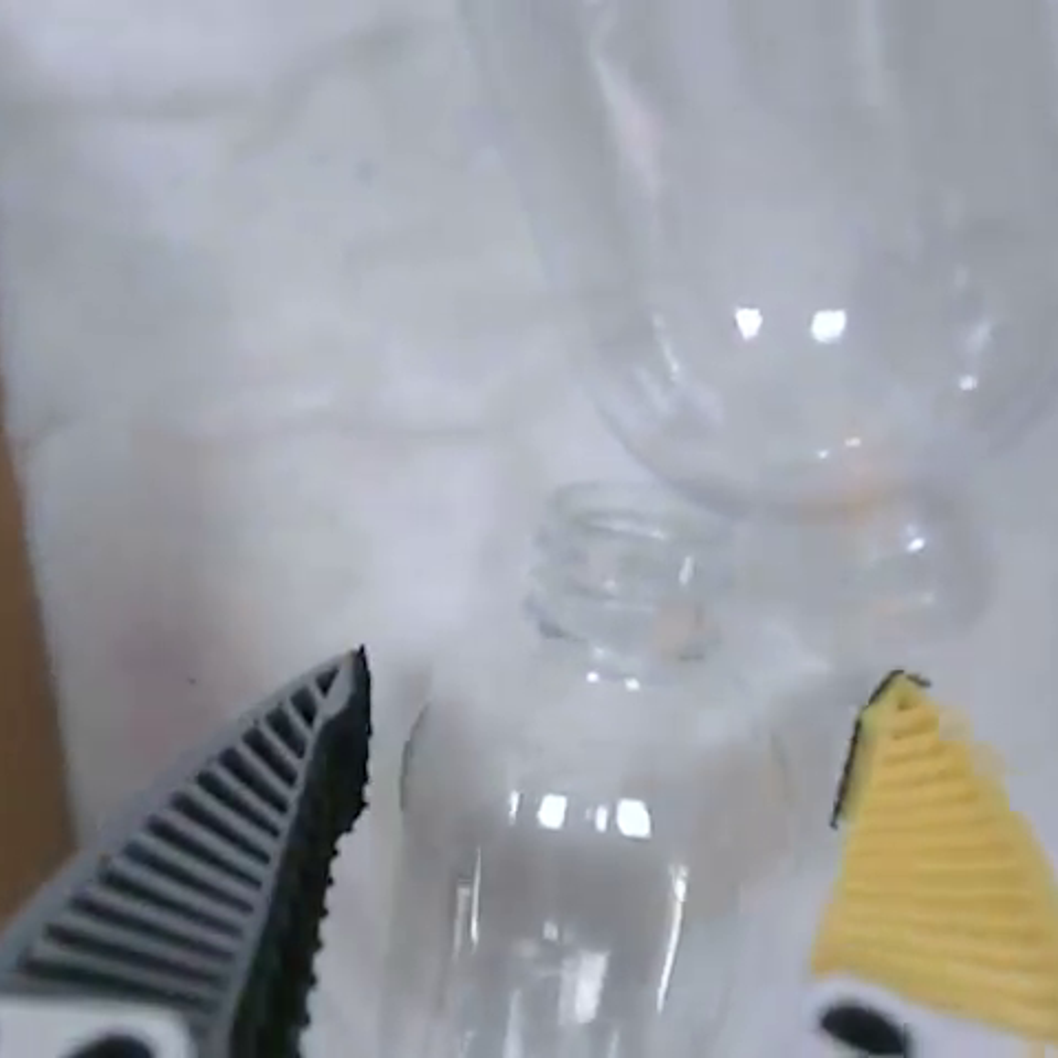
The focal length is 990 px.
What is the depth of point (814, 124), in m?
0.11
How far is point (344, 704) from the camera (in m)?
0.12
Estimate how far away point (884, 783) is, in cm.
10.0
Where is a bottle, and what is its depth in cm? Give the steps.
Pixel: (600, 805)
Endpoints: (403, 763), (788, 794)
Apparent span = sqrt((788 - 403)^2 + (794 - 763)^2) = 386 px
True span: about 5.3 cm
Distance = focal length * true span / apparent span = 990 * 5.3 / 386 = 13.6 cm
